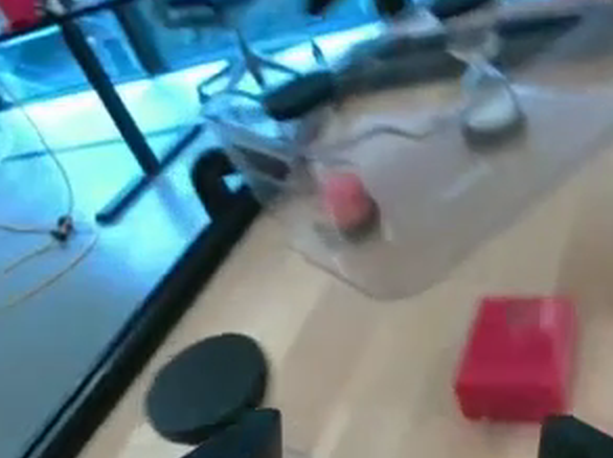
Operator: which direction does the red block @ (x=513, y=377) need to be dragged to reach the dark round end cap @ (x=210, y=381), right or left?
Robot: left
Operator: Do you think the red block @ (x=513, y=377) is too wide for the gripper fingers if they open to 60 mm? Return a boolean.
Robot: false
